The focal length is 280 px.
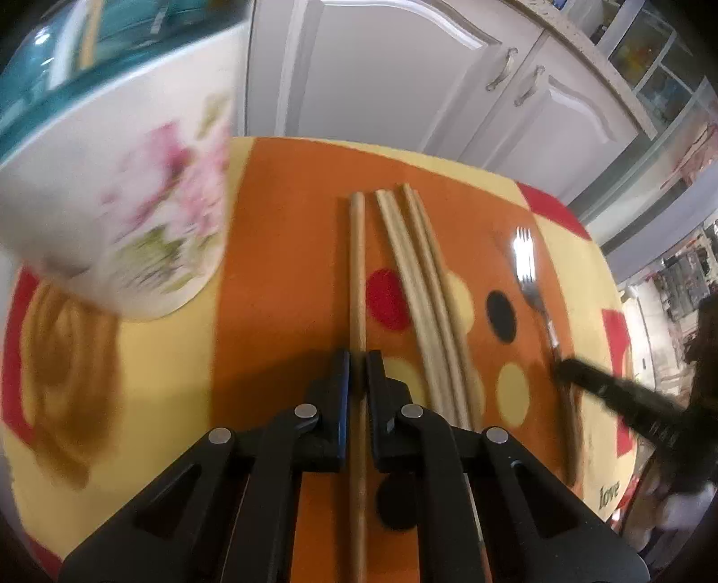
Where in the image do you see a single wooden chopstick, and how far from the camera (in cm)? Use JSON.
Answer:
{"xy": [358, 269], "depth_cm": 14.8}

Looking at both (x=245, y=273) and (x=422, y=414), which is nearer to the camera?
(x=422, y=414)

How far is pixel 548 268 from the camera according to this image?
0.203 metres

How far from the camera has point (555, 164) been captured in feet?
1.658

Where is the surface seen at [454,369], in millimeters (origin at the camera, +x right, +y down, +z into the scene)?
(53, 40, 136)

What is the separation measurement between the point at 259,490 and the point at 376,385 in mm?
55

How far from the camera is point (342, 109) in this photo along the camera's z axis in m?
0.416

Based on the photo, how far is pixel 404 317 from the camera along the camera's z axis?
147 mm

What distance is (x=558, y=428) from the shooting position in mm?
142

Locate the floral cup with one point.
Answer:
(121, 215)

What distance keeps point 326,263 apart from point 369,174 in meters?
0.084

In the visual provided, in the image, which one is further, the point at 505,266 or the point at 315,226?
the point at 505,266

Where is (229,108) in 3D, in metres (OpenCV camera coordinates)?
(-0.040, -0.059, 0.067)

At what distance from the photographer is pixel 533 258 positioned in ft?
0.661

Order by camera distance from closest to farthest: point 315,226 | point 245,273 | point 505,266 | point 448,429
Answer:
point 448,429, point 245,273, point 315,226, point 505,266

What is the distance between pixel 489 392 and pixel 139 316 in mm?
192

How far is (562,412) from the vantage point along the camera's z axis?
14.7 centimetres

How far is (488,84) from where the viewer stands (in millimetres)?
347

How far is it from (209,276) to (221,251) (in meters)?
0.015
